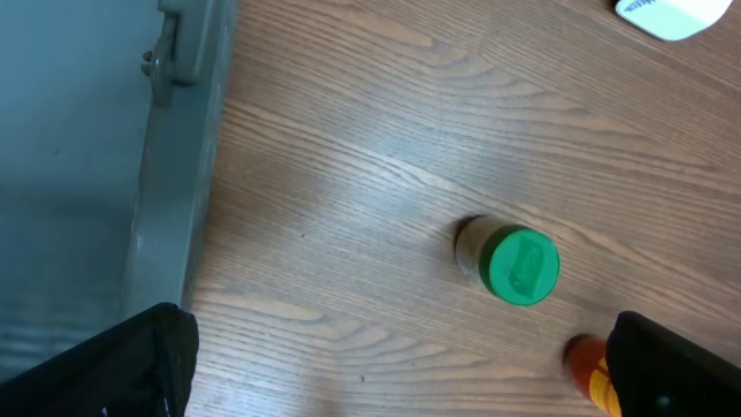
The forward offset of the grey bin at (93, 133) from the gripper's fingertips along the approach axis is 0.27 metres.
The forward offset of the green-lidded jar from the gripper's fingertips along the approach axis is 0.22 metres.
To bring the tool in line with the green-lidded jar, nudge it right.
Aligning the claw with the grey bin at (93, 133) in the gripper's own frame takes 0.25 metres to the left and 0.05 metres down.
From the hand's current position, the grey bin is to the left.
